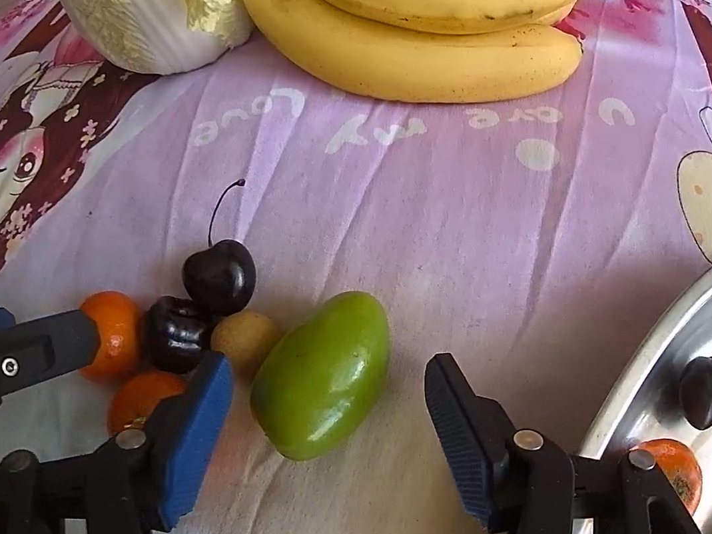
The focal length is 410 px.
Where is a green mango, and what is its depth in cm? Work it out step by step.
Pixel: (322, 375)
Edges: (263, 429), (388, 327)
Apparent size = √((388 - 263)² + (429 - 327)²) = 161 px
Real size ≈ 4.9 cm
Depth = focal length · real size / apparent size = 410 · 4.9 / 161 = 12.5 cm
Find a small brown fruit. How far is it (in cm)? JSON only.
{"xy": [244, 336], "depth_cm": 13.5}
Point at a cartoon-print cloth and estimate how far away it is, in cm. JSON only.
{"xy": [525, 237], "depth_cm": 14.1}
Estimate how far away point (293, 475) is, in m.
0.129
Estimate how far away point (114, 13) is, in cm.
15.0
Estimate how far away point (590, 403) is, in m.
0.115
